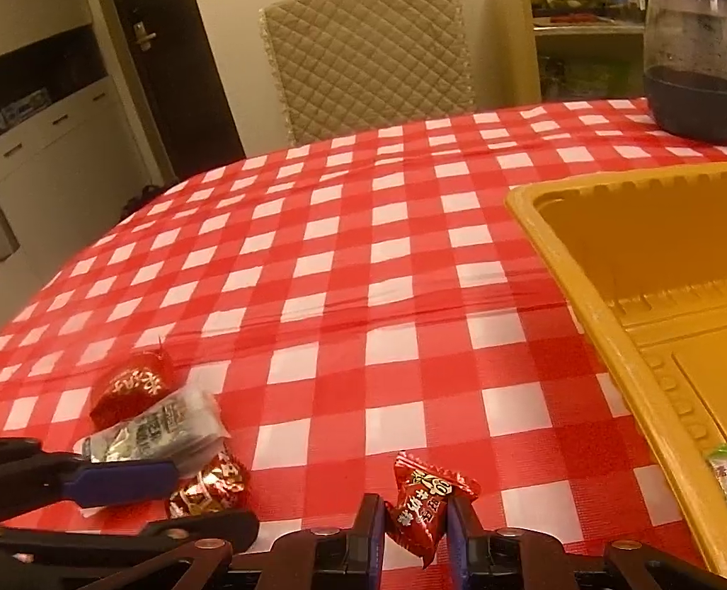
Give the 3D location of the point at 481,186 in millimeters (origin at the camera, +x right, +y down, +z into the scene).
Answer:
(92, -89, 412)

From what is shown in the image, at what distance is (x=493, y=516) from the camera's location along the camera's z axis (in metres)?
0.181

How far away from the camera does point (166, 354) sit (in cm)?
29.1

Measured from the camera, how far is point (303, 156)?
586 millimetres

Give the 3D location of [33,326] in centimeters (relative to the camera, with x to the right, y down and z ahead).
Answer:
(-31.5, 1.7, 43.4)

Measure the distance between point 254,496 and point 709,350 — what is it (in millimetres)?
226

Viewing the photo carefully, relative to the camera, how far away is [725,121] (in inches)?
15.71

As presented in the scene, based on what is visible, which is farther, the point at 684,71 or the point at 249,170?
the point at 249,170

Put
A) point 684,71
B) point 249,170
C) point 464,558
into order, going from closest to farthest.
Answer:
point 464,558 < point 684,71 < point 249,170

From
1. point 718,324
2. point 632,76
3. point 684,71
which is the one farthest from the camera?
point 632,76

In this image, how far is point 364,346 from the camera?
0.281m

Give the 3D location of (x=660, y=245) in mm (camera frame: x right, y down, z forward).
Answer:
(156, -32, 249)

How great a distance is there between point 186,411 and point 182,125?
311.7 centimetres

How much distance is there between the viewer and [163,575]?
7.6cm

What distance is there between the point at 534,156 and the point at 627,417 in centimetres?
29.8

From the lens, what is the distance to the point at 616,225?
247 millimetres

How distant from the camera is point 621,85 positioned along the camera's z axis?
119.3cm

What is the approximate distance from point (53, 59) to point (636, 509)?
309.6 centimetres

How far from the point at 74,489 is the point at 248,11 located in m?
1.338

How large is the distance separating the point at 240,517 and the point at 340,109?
1061 millimetres

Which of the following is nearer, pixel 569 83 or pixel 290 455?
pixel 290 455

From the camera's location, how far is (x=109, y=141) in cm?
264.2

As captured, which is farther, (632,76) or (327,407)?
(632,76)
